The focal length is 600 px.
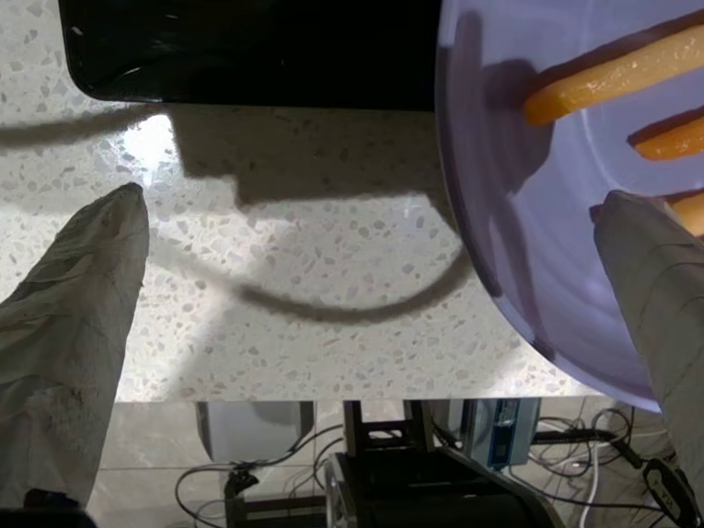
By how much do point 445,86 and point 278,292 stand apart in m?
0.083

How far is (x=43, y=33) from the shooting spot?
137mm

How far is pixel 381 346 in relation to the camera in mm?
191

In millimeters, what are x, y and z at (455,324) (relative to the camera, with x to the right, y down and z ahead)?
(32, 19, 190)

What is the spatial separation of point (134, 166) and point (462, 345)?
0.373 feet

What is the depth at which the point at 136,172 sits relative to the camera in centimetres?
15.6

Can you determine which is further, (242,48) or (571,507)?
(571,507)

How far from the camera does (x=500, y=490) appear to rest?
549 mm

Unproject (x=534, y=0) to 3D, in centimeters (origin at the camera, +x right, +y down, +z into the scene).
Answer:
(4.1, -5.9, 13.4)

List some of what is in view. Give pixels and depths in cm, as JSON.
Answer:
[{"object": "plate", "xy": [540, 182], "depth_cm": 15.6}]

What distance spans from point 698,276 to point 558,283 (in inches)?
2.66

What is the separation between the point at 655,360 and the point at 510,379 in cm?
10.4

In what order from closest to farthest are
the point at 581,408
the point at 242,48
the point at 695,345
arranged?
1. the point at 695,345
2. the point at 242,48
3. the point at 581,408

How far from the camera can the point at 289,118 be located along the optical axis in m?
0.153

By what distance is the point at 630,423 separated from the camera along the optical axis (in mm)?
1339

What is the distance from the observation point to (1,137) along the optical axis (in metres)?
0.148

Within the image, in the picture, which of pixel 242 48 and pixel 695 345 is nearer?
pixel 695 345

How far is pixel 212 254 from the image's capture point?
16.9 cm
